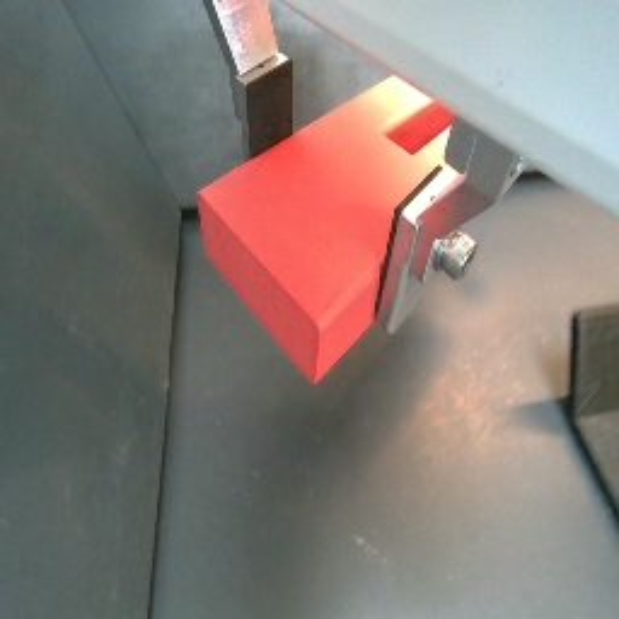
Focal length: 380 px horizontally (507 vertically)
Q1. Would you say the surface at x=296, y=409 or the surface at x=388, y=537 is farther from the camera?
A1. surface at x=296, y=409

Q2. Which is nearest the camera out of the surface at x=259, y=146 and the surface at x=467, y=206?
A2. surface at x=467, y=206

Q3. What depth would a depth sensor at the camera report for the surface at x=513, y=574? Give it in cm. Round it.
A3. 16

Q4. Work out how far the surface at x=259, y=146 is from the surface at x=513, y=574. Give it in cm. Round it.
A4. 17

